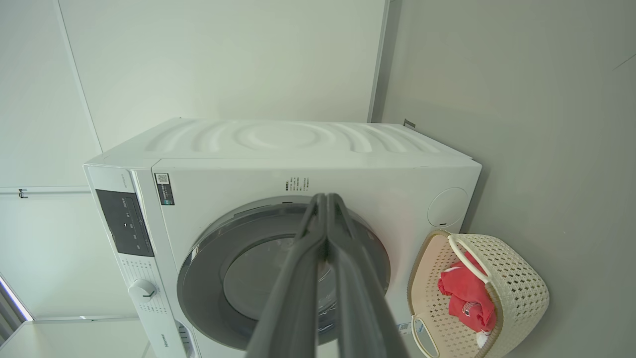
nearer to lens (the surface at (491, 315) / the surface at (92, 281)): surface at (491, 315)
est. distance the surface at (312, 25) to the surface at (383, 56) (m): 0.300
the surface at (383, 56) depth from viewpoint (m): 0.936
estimated depth of the surface at (312, 25) (m): 0.828
the surface at (168, 214)/the surface at (61, 191) farther from lens: surface at (61, 191)
